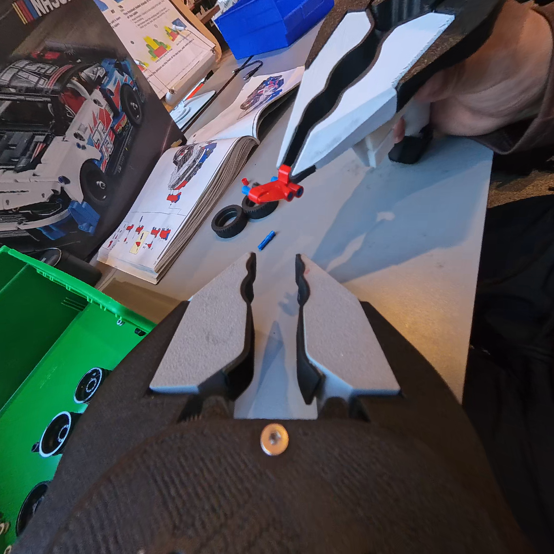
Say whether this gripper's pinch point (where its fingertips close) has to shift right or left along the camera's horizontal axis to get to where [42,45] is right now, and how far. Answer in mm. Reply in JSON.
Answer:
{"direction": "left", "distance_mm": 307}

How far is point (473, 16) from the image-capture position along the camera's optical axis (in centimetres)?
10.6

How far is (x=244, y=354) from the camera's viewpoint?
0.238 ft

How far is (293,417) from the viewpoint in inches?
5.83

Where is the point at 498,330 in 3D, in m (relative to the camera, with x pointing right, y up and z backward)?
(0.221, -0.054, -0.233)

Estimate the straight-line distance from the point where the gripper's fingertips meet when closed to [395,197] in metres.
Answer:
0.13

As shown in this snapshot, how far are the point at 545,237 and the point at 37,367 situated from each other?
0.57m

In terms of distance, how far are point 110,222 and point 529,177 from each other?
4.408ft

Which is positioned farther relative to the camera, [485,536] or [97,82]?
[97,82]

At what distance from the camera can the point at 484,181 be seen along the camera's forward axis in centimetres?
18.2

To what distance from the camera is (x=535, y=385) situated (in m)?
0.19

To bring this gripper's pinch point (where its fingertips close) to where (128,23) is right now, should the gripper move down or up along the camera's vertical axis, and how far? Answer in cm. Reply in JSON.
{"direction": "up", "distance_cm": 51.5}

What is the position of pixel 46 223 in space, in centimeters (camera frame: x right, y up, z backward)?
(-34.0, 7.8, -34.2)

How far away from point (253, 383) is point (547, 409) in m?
0.22

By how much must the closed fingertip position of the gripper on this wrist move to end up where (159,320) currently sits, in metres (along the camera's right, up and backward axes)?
(-0.125, -0.061, -0.094)

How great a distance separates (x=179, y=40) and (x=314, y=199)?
0.62 meters

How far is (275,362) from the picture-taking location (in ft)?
0.56

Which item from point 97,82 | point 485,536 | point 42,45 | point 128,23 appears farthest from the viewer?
point 128,23

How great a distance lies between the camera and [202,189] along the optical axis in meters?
0.31

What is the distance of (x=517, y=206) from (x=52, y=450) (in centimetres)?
51.5

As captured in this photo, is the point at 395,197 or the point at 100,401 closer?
the point at 100,401

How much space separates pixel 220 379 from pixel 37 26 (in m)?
0.51

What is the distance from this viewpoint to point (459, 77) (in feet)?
0.47

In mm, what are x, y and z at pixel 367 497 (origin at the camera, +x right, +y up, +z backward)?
(16, -40, -42)

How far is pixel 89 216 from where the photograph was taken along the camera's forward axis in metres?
0.38

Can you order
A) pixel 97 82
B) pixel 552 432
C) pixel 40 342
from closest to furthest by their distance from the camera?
pixel 552 432 → pixel 40 342 → pixel 97 82

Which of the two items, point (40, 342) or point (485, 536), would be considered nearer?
point (485, 536)
